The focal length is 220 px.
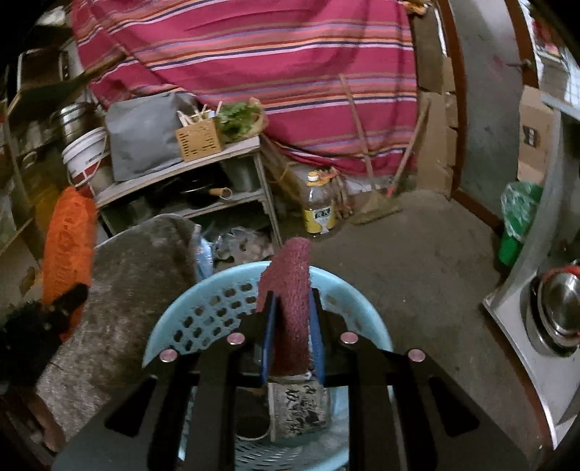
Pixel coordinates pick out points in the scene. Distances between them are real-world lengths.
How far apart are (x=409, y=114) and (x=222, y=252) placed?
1.327 meters

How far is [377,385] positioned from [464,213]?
1494 mm

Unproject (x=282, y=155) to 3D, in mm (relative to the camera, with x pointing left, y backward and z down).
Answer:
(44, -1118, -434)

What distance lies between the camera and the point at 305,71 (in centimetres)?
88.7

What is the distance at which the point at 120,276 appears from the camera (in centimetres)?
31.9

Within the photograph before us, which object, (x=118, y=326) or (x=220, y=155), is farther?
(x=220, y=155)

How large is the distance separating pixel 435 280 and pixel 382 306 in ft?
0.912

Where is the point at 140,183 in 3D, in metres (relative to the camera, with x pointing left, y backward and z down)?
(0.567, -0.688, -0.207)

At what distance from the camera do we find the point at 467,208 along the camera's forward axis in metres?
1.094

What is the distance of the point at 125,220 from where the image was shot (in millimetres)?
855

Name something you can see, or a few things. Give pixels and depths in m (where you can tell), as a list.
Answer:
- paper scrap [299, 409]: 0.254 m
- basket [203, 312]: 0.266 m
- plastic jar [319, 207]: 1.050 m
- green bag [518, 221]
- pot [558, 308]
- broom [377, 207]: 1.191 m

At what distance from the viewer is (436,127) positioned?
1081 mm

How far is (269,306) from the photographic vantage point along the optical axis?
0.344 ft

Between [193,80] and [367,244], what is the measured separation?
3.878 feet

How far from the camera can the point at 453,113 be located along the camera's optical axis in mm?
921

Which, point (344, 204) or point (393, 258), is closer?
point (393, 258)

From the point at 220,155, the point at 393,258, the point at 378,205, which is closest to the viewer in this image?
the point at 220,155

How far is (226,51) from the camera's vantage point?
0.750m
